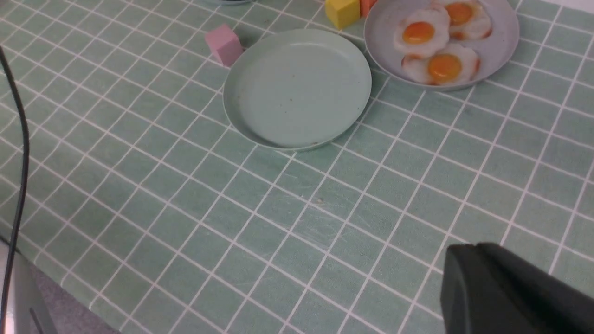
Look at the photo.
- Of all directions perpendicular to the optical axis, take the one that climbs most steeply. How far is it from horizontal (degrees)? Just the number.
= 31
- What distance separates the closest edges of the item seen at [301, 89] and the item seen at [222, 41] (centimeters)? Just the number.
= 0.9
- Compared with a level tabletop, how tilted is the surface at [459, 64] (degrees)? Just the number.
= 6
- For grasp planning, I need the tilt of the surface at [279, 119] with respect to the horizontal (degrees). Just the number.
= 1
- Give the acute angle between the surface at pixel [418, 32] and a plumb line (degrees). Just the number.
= 87
